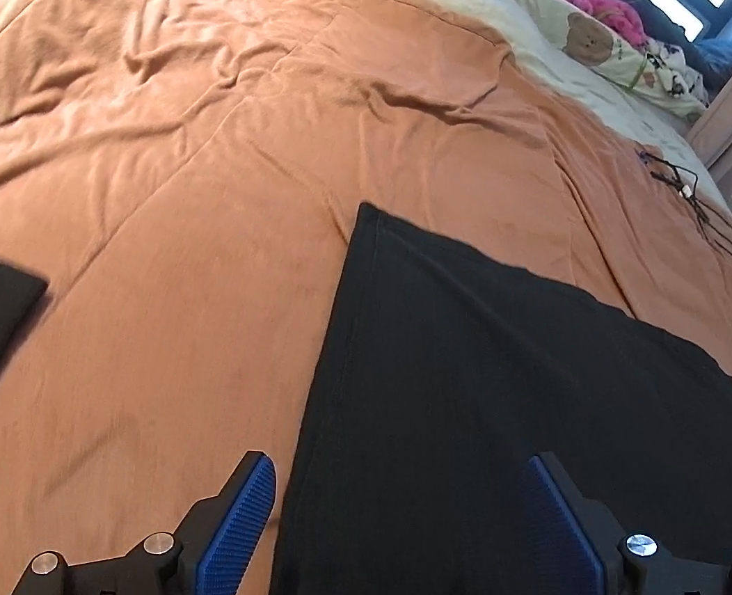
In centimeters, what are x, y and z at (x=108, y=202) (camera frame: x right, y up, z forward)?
(-19.4, 7.6, 27.6)

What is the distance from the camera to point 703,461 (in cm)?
29.0

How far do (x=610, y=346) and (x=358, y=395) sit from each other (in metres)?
0.25

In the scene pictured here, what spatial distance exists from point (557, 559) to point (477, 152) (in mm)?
459

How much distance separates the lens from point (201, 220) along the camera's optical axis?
292 mm

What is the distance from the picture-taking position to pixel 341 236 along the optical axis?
0.32 meters

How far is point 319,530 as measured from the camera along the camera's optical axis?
0.610 feet

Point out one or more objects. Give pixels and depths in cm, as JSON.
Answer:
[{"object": "wrinkled orange bed cover", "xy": [170, 92], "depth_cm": 36.8}, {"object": "flat black rectangular cloth", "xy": [497, 417], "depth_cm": 25.8}]

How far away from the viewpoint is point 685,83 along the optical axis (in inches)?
44.30

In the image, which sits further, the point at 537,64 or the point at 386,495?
the point at 537,64

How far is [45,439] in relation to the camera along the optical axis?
0.558 ft

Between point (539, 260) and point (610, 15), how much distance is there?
140.2 centimetres

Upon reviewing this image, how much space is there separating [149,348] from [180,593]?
19.0cm

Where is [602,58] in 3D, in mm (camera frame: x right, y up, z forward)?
(802, 870, 1161)

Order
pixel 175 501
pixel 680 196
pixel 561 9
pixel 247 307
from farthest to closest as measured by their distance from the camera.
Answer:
1. pixel 561 9
2. pixel 680 196
3. pixel 247 307
4. pixel 175 501

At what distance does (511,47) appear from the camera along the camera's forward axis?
67.9 cm

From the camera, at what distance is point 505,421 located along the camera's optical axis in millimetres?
258
